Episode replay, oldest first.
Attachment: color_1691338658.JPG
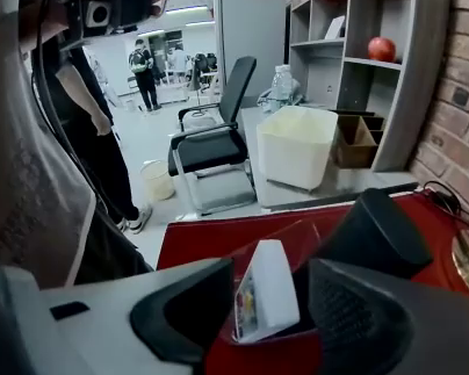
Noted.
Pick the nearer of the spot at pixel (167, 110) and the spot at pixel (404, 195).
the spot at pixel (404, 195)
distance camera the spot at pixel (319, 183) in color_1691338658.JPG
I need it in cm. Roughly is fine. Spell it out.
thirty-four centimetres
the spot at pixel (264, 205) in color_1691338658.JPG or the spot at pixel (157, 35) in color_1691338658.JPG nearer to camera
the spot at pixel (264, 205) in color_1691338658.JPG
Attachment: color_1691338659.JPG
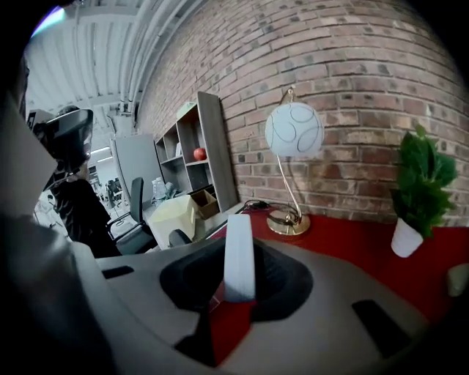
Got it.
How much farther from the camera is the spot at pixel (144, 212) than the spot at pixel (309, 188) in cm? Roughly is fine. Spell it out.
thirty-three centimetres
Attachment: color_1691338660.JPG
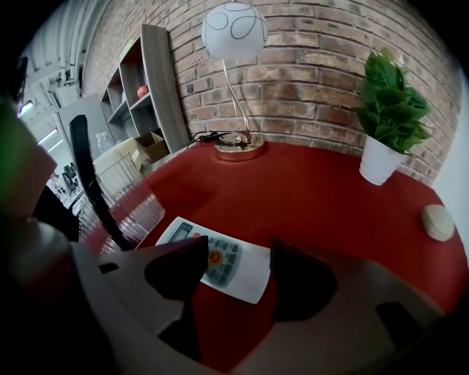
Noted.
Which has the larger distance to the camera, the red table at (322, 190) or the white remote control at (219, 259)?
the red table
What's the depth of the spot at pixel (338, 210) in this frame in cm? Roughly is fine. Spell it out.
fourteen centimetres
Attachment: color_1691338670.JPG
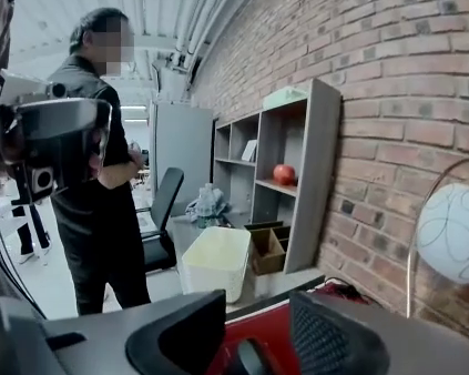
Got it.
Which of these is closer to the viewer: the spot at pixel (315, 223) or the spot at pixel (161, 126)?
the spot at pixel (315, 223)
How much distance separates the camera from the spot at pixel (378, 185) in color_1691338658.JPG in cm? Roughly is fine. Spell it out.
thirty-four centimetres
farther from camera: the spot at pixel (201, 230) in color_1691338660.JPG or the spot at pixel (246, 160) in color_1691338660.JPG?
the spot at pixel (246, 160) in color_1691338660.JPG
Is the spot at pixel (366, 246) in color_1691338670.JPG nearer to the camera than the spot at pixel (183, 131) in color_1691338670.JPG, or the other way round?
the spot at pixel (366, 246) in color_1691338670.JPG
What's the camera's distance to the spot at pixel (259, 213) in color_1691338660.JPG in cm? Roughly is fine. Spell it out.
sixteen centimetres
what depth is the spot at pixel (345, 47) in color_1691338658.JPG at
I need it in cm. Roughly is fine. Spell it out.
thirty-eight centimetres
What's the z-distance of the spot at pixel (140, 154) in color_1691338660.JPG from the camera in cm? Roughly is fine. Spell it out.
thirty-seven centimetres
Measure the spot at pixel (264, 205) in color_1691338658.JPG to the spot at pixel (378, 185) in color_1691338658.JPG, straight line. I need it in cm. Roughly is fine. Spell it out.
thirty centimetres
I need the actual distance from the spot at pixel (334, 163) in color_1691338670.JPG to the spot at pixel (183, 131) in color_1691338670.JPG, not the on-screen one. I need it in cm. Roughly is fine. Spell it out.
one hundred thirty-three centimetres
